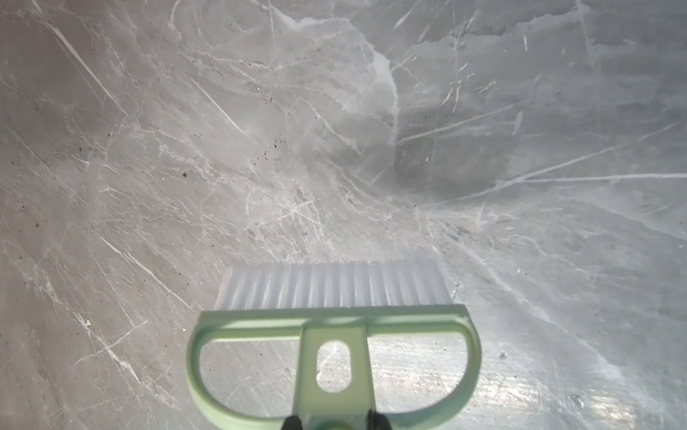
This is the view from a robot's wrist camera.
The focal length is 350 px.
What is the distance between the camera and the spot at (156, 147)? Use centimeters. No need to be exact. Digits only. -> 30
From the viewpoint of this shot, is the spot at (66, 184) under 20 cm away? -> No.
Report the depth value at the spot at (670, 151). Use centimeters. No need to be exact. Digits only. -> 17
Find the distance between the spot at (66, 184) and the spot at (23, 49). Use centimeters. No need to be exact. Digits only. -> 14
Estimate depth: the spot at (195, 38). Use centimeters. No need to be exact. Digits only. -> 27
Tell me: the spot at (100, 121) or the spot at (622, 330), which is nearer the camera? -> spot at (622, 330)
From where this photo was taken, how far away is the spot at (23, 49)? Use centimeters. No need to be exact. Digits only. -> 36
